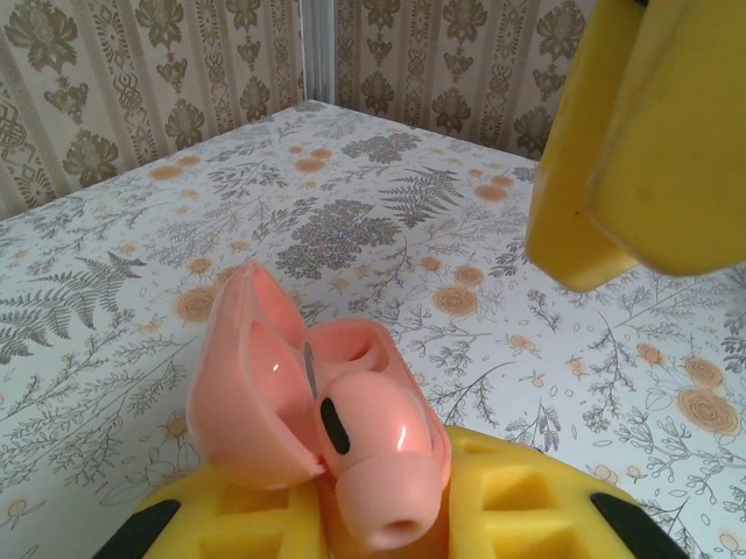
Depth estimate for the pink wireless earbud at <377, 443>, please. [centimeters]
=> 6.6
